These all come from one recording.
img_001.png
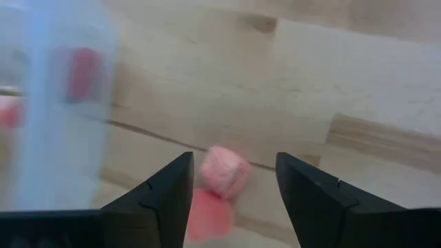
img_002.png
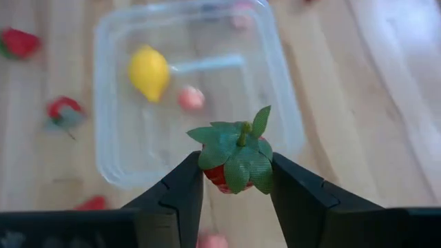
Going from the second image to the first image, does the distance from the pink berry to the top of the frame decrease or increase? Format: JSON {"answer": "increase"}
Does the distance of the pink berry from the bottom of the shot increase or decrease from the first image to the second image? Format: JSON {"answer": "increase"}
